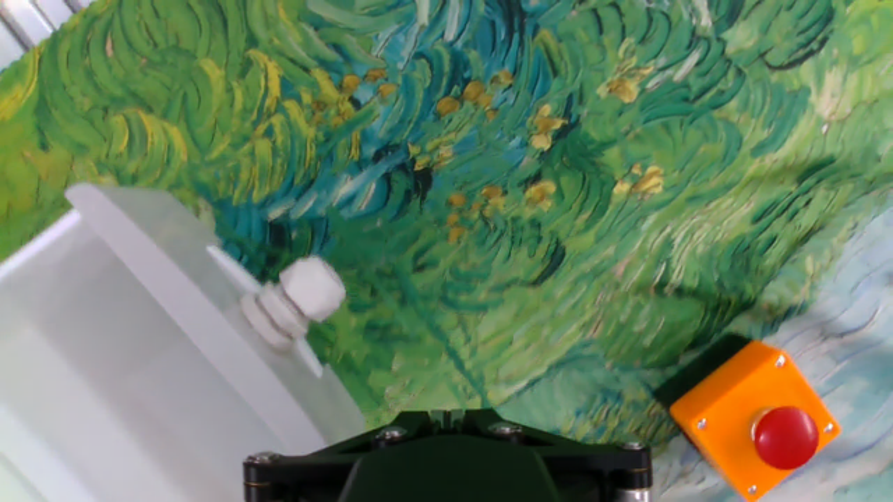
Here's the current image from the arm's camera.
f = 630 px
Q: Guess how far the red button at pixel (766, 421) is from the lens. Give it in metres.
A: 0.383
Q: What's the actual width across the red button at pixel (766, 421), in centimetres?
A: 3.8
